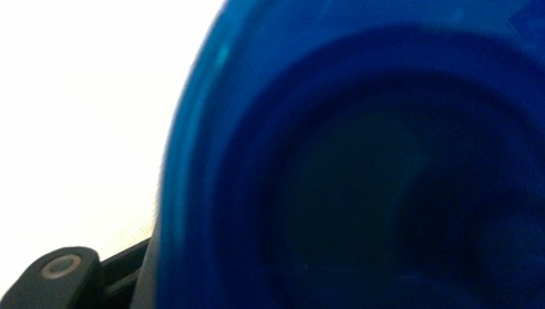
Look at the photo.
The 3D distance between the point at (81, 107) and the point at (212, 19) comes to 106 mm.
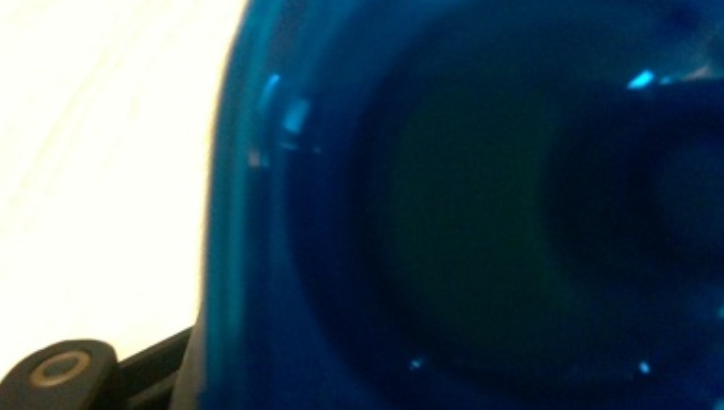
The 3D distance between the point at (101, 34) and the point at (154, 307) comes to 138 mm.
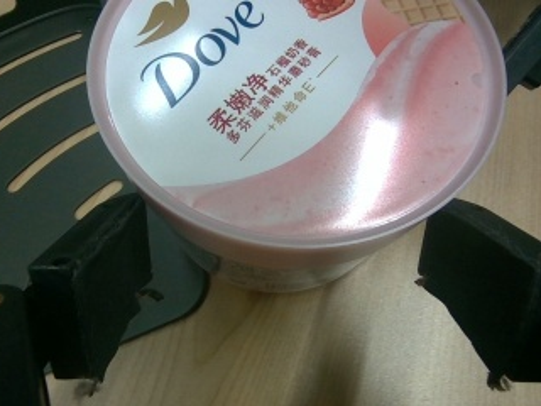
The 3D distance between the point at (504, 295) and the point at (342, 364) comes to 80 mm.
